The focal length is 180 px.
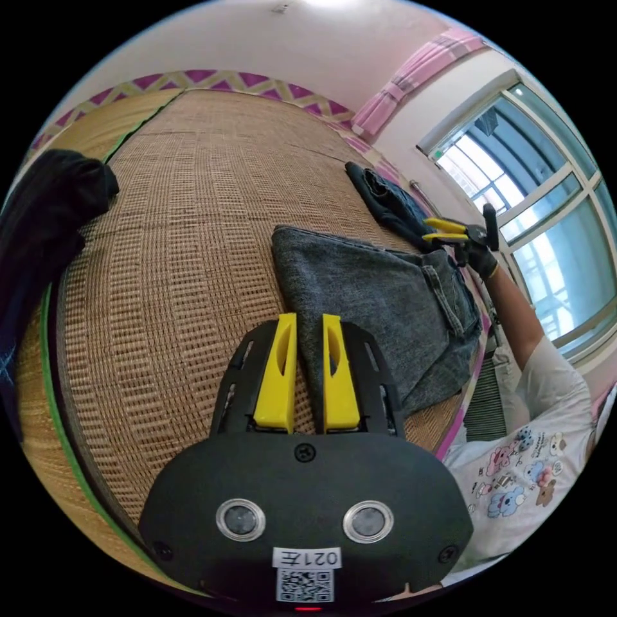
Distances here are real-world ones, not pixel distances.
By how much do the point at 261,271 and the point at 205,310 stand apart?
0.268 feet

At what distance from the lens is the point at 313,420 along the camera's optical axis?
16.3 cm

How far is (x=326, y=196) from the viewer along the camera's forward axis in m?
0.35

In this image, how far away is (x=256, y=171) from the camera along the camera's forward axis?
0.938ft

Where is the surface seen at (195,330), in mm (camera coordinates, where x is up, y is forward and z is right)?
(-16, 154, -112)

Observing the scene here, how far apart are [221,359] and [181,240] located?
151 mm

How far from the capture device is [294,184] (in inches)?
12.60

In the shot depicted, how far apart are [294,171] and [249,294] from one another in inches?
13.67

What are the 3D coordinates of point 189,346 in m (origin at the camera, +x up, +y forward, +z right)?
(-0.030, 0.147, -0.114)

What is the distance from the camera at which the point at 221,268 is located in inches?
7.43

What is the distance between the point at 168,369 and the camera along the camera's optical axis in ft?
0.42

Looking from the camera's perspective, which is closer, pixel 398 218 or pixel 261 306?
pixel 261 306

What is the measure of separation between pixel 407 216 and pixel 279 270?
42.5 cm

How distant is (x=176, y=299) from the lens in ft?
0.51

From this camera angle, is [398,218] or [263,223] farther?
[398,218]

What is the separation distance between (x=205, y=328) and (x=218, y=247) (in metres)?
0.10

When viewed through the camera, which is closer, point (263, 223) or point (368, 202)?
point (263, 223)

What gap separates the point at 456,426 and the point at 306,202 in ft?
1.97

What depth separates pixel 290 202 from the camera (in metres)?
0.29

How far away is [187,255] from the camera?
173 millimetres

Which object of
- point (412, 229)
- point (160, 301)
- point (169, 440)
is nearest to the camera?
point (169, 440)

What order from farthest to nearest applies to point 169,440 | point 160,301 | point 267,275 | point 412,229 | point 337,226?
point 412,229 > point 337,226 > point 267,275 > point 160,301 > point 169,440

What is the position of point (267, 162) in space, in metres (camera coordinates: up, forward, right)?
(0.341, 0.316, -0.098)
